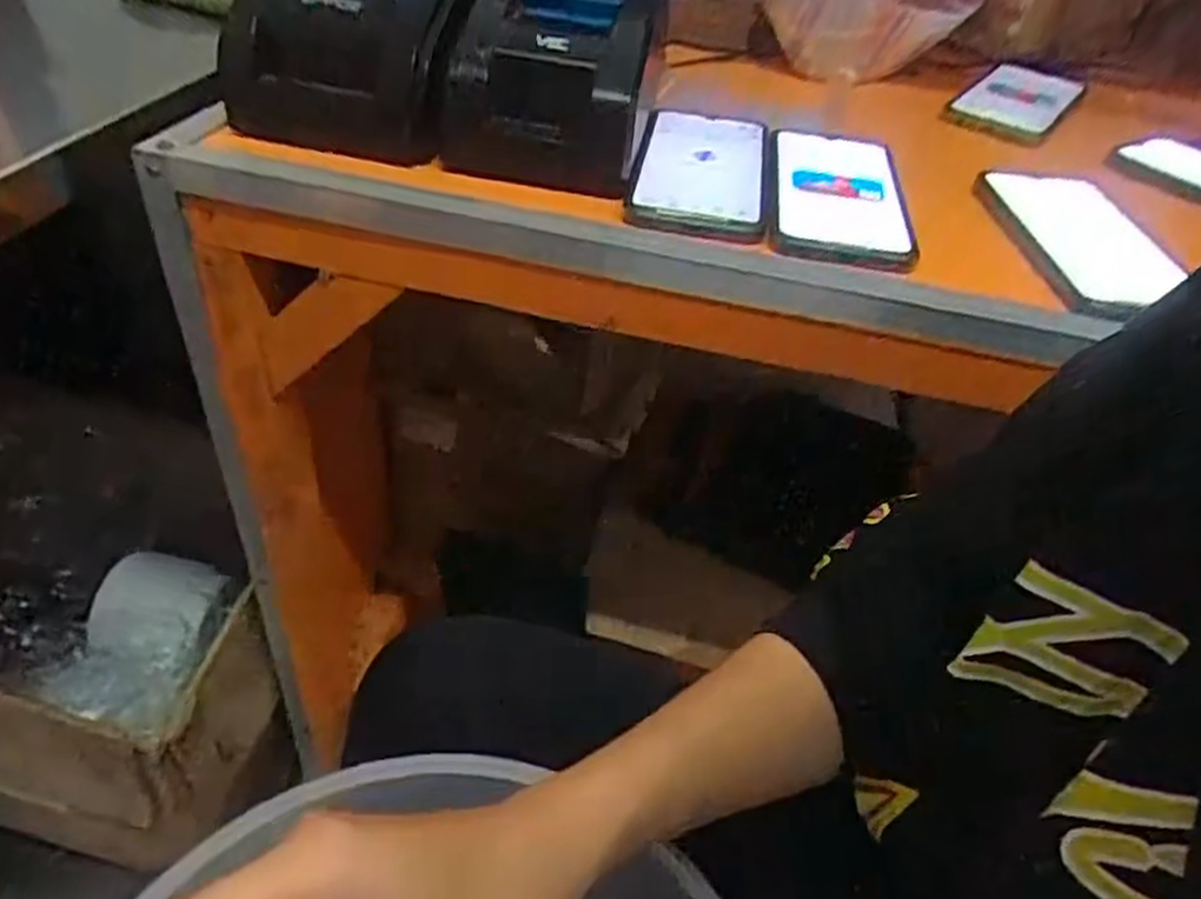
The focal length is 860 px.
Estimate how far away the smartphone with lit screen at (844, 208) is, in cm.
52.7
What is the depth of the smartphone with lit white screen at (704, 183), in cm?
53.3
